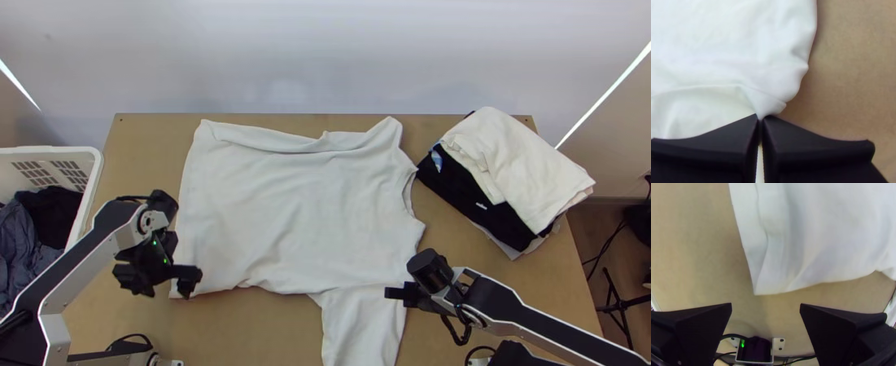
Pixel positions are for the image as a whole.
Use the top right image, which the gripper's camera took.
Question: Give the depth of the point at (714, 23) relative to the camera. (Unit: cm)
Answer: Depth: 14.5 centimeters.

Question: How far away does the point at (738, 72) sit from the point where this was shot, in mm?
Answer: The camera is 131 millimeters from the point at (738, 72).

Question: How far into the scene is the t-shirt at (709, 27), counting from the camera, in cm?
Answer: Depth: 14.6 centimeters.

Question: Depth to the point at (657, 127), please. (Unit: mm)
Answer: Close to 158 millimeters.

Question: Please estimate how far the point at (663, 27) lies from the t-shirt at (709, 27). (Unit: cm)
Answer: My estimate is 8.4 centimeters.

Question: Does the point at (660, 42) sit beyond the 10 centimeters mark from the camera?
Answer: yes

